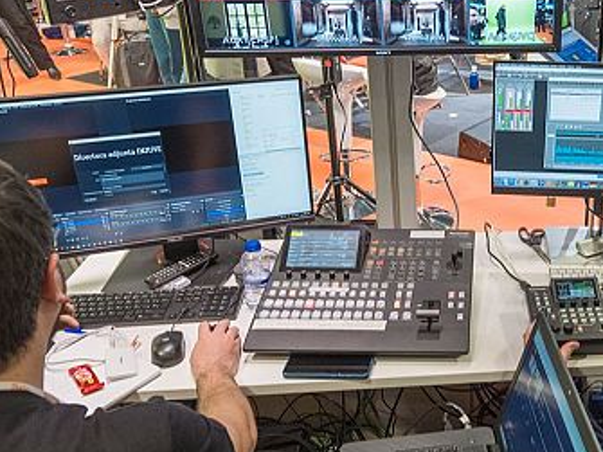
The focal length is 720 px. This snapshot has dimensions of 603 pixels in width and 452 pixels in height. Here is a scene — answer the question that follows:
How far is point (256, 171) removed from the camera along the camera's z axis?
1.94 m

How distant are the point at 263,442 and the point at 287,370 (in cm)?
85

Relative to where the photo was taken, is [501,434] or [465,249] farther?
[465,249]

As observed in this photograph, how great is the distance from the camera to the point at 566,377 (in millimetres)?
1096

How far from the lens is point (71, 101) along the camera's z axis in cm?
185

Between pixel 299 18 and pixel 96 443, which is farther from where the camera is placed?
pixel 299 18

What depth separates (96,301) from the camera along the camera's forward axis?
6.31 feet

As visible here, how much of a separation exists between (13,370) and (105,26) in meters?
4.60

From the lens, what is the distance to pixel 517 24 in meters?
1.81

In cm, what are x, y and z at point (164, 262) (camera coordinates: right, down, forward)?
(-34, 9, 210)

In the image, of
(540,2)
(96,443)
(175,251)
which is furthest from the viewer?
(175,251)

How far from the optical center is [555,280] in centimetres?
168

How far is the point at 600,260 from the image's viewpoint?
73.4 inches

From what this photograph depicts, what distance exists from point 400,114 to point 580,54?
1809 millimetres

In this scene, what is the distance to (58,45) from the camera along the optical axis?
8.36 meters

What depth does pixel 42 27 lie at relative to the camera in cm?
833

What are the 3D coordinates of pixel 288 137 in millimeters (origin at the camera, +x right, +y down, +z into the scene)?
(-17, -229, 1917)

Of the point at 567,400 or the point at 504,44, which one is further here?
the point at 504,44

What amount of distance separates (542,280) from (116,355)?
40.2 inches

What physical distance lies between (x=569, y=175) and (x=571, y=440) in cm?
94

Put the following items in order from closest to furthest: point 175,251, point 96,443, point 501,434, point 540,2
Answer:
point 96,443 < point 501,434 < point 540,2 < point 175,251

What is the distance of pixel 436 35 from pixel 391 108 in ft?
1.07

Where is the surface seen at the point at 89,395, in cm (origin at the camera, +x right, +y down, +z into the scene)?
(-40, 34, 164)
